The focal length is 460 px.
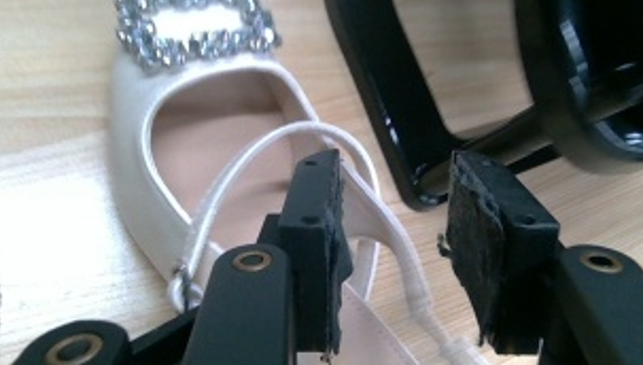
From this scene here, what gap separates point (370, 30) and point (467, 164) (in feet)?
0.543

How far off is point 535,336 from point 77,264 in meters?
0.159

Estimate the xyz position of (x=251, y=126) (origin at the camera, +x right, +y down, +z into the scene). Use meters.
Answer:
(-0.032, -0.026, 0.218)

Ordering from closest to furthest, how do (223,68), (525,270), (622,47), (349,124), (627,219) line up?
(525,270)
(622,47)
(223,68)
(349,124)
(627,219)

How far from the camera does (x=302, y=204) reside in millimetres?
87

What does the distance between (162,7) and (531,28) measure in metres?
0.131

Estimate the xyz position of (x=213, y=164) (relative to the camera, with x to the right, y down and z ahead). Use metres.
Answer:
(-0.047, -0.008, 0.206)

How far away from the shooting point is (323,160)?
112 millimetres

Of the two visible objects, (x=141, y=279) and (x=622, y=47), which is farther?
(x=141, y=279)

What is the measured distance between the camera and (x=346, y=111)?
0.794ft

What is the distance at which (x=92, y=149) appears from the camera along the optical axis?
0.618ft

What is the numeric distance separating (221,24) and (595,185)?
26.9 centimetres

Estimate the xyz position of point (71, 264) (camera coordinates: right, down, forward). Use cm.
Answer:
(-9.1, 3.0, 17.4)

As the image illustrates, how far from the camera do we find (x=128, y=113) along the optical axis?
17.0 cm

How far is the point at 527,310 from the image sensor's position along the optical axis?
0.081 m

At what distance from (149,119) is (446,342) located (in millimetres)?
168

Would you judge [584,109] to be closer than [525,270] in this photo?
No

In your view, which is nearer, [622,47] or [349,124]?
[622,47]

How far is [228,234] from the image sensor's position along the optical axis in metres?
0.198

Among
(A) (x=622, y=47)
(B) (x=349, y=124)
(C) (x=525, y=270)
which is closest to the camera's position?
(C) (x=525, y=270)

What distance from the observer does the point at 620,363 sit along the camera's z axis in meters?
0.052

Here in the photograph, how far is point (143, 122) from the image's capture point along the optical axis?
0.162 metres

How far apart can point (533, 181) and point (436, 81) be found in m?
0.089
